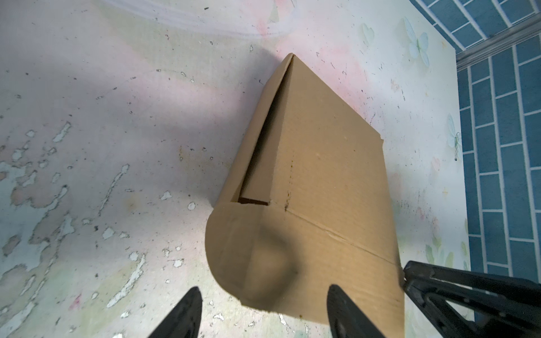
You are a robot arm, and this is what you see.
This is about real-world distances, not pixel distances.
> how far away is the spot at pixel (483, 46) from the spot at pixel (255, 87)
About 0.746 m
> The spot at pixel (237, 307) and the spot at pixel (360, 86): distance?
About 0.357 m
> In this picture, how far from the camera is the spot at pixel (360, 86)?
About 0.323 m
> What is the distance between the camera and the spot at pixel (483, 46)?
About 0.537 m
